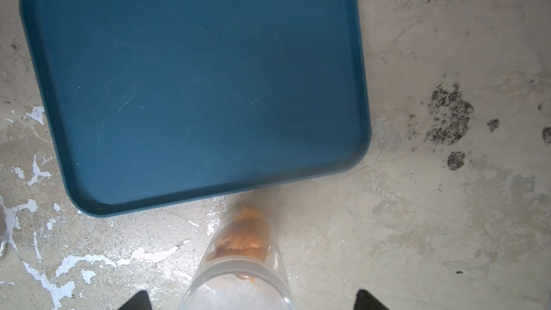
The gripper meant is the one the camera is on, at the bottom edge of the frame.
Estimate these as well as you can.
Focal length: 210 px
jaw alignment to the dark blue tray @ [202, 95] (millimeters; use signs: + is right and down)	(-50, -66)
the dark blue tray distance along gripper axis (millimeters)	162
